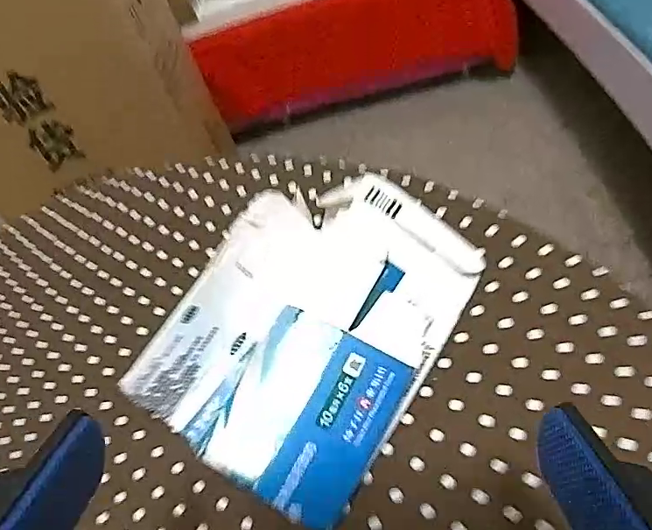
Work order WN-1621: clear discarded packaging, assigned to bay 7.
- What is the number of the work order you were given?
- The work order number is WN-1621.
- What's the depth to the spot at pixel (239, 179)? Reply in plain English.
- It's about 26.7 cm away.
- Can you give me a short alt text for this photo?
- A flattened white-and-blue package lies on a brown surface with white dots.
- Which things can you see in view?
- I can see a flattened package, a dotted brown surface, a brown cardboard box, something bright red, a grey floor and two dark blue gripper fingers.
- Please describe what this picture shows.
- Two dark blue gripper fingers are at the lower edges of a view of a torn, flattened white-and-blue package on a brown dotted surface, with a cardboard box and a red object behind it.
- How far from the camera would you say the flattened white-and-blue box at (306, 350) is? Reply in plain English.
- Its depth is about 16.7 cm.
